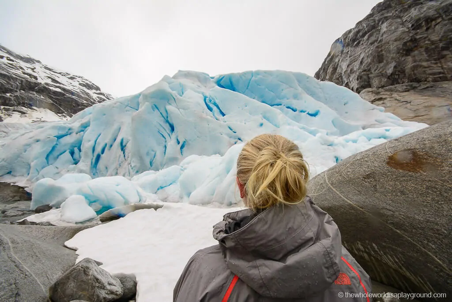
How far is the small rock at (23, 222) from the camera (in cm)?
415.6
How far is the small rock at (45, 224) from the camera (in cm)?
402.7
